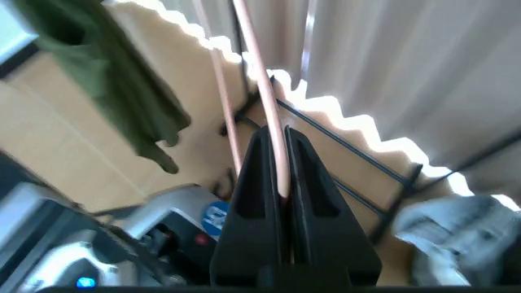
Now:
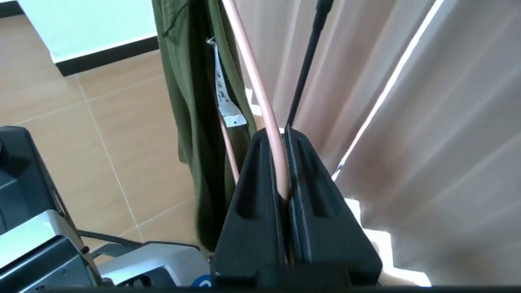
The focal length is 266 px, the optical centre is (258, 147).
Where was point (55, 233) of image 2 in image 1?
[35, 197]
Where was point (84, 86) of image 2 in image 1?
[30, 85]
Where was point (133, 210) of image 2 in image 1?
[129, 179]
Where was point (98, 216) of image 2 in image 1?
[100, 196]
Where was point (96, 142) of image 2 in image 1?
[67, 132]
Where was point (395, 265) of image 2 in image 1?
[381, 140]
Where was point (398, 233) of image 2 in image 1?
[376, 113]
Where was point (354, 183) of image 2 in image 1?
[322, 77]
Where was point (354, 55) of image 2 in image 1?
out of view
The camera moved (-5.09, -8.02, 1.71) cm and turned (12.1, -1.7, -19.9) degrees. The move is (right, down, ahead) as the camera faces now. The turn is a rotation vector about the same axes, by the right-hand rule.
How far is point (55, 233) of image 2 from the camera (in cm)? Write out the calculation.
In image 1: (35, 197)
Lens distortion: small
Without the rotation = (35, 197) rotated by (-12.1, 1.7, 19.9) degrees = (28, 174)
Parallax in y = 174 − 233 = -59 px
Pixels from centre = 174 − 147 = 27 px
Depth = (focal length × move down − pixels from centre × move ahead) ÷ parallax = (266 × (-8.02) − 27 × 1.71) ÷ (-59) = (-2133.32 − 46.17) ÷ (-59) = -2179.49 ÷ (-59) = 36.9 cm
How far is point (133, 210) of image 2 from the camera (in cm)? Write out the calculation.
In image 1: (129, 179)
Lens distortion: small
Without the rotation = (129, 179) rotated by (-12.1, 1.7, 19.9) degrees = (122, 190)
Parallax in y = 190 − 210 = -20 px
Pixels from centre = 190 − 147 = 43 px
Depth = (focal length × move down − pixels from centre × move ahead) ÷ parallax = (266 × (-8.02) − 43 × 1.71) ÷ (-20) = (-2133.32 − 73.53) ÷ (-20) = -2206.85 ÷ (-20) = 110.3 cm
